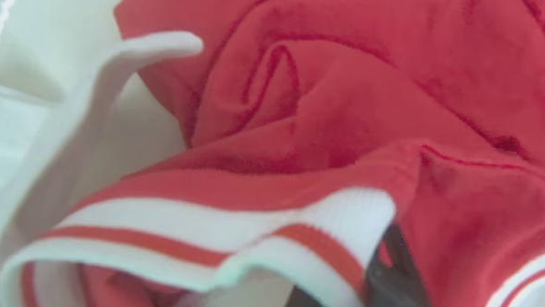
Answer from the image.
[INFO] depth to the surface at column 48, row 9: 7.5 inches
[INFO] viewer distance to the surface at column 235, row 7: 6.7 inches
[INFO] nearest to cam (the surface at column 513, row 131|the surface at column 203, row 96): The surface at column 513, row 131
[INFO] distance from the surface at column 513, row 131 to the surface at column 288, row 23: 3.5 inches
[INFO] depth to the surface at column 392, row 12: 6.0 inches
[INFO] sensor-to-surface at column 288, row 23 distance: 6.3 inches
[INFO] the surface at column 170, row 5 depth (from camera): 6.8 inches
